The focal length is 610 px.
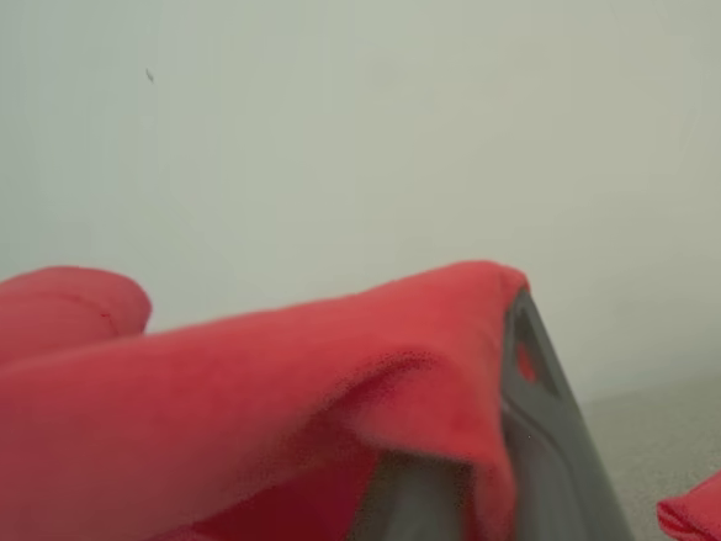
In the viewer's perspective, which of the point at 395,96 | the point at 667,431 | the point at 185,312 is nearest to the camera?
the point at 667,431

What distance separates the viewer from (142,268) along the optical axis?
554 millimetres

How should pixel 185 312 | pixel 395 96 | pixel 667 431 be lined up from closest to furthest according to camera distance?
pixel 667 431 → pixel 395 96 → pixel 185 312

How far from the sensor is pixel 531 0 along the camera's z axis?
1.398ft

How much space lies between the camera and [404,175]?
493mm

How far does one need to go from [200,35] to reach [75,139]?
0.418 feet

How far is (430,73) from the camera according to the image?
18.04 inches

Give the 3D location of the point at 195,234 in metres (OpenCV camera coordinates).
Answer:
(-0.130, -0.029, 0.536)

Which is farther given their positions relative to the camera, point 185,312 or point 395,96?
point 185,312

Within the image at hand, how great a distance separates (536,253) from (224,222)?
257 mm

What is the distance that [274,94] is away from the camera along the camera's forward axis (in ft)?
1.58

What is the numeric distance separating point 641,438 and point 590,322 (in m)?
0.18

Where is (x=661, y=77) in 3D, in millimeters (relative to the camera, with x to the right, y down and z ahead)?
(227, -151, 432)

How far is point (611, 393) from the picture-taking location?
0.56 metres

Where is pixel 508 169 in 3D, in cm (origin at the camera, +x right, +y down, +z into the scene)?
(11.6, -8.3, 47.9)

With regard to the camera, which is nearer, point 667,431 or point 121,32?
point 667,431

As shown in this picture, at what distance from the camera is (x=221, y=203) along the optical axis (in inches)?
20.55

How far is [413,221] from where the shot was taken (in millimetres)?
508

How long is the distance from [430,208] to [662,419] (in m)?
0.25

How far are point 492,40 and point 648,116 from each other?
137 mm

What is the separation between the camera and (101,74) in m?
0.49

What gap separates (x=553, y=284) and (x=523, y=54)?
19.5 centimetres
